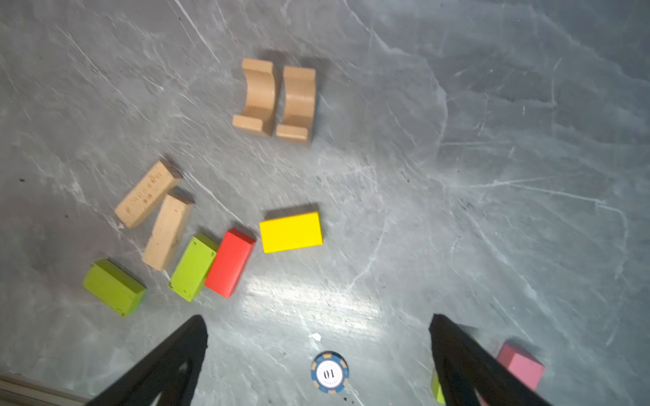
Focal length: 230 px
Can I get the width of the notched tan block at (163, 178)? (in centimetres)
2.9
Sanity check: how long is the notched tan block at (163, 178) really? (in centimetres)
7.9
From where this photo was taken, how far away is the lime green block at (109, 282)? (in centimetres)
25.0
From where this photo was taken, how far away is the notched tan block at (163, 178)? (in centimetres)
23.9
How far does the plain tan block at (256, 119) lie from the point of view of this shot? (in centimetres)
21.0
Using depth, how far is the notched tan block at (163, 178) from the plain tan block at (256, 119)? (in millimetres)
119
